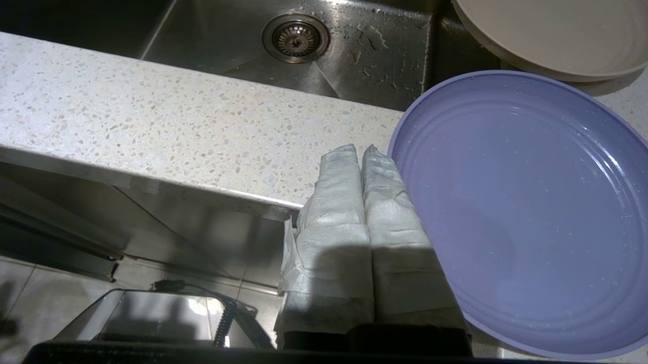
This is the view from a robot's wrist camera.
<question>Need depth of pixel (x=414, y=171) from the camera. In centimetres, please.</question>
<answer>approx. 24 cm</answer>
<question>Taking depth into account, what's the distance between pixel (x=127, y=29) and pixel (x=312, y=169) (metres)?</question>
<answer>approx. 0.46 m</answer>
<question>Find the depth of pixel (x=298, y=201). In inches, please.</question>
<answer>approx. 9 in</answer>
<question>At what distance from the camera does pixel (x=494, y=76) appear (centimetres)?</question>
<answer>approx. 26 cm</answer>
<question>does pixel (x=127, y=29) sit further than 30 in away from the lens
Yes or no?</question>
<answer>no</answer>
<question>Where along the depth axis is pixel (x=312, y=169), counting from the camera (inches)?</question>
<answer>approx. 10 in</answer>
